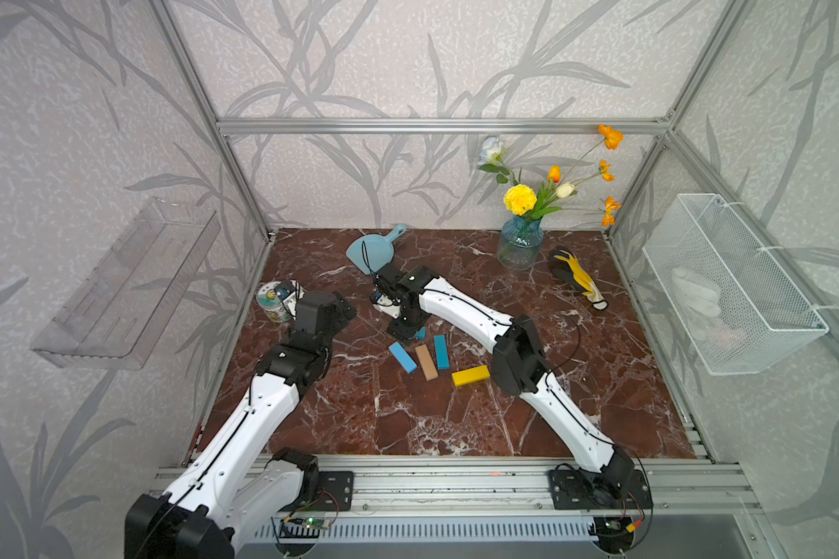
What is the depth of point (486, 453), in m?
0.801
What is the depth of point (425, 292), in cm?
69.8
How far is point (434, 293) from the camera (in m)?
0.695
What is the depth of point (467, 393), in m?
0.889
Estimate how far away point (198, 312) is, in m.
0.928
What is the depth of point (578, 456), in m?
0.667
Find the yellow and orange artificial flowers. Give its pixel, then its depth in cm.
(529, 193), 88.7 cm
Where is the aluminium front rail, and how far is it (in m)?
(451, 487), 0.767 m
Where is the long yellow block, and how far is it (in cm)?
(461, 377), 91.1 cm
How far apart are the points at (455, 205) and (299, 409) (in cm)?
74.9
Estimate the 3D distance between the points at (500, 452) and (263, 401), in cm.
54.3
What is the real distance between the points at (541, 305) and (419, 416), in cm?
46.8
